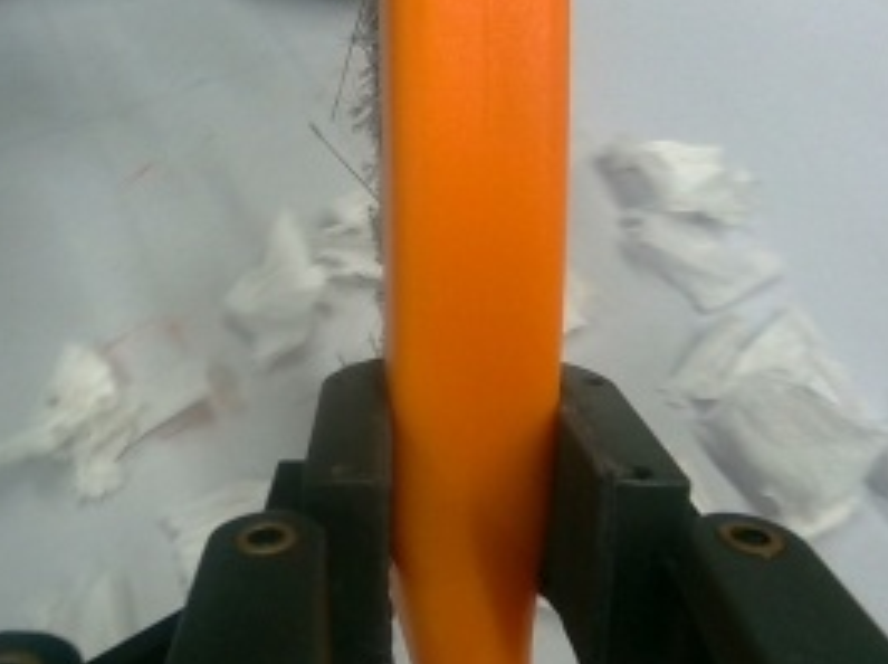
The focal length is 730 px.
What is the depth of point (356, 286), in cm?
25.5
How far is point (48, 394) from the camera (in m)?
0.236
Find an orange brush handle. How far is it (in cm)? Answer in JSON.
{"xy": [474, 35], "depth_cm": 8.1}
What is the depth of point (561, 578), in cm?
8.8
